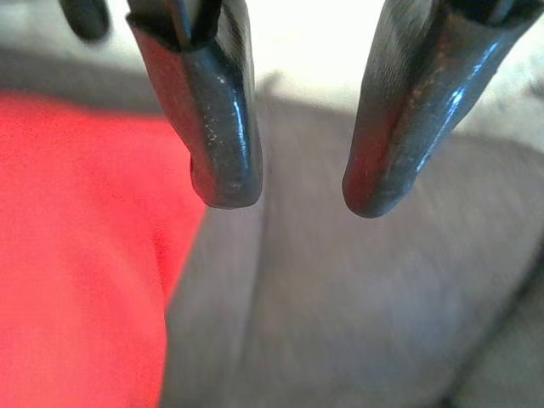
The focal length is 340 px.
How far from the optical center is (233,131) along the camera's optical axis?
63 millimetres

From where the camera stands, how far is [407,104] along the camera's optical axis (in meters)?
0.059

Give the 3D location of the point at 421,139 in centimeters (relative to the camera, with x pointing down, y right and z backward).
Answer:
(-1.3, 2.8, -6.4)

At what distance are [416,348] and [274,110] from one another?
418mm

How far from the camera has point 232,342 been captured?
0.424 m

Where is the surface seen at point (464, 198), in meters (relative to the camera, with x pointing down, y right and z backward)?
(-0.012, 0.256, -0.447)

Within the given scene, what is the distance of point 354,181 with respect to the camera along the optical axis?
0.295 ft

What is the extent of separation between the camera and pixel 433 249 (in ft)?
1.455

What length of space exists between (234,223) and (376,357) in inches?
12.34

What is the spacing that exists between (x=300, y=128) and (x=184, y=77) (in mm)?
347

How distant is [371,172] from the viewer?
8.0 centimetres

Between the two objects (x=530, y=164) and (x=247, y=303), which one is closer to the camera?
(x=247, y=303)

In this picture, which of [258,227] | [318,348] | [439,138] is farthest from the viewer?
[318,348]

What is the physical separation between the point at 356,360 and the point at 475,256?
0.228m

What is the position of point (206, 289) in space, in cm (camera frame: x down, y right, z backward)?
(9.1, -7.5, -37.1)

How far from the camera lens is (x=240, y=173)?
7.6 centimetres

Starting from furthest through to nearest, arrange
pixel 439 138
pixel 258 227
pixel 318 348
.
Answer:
pixel 318 348 > pixel 258 227 > pixel 439 138

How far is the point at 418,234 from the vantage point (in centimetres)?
43.0

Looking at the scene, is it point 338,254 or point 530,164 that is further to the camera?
point 530,164

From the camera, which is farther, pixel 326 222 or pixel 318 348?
pixel 318 348

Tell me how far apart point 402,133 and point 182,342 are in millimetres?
387

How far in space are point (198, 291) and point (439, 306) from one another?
1.146 ft

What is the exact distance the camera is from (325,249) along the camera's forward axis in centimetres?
40.1
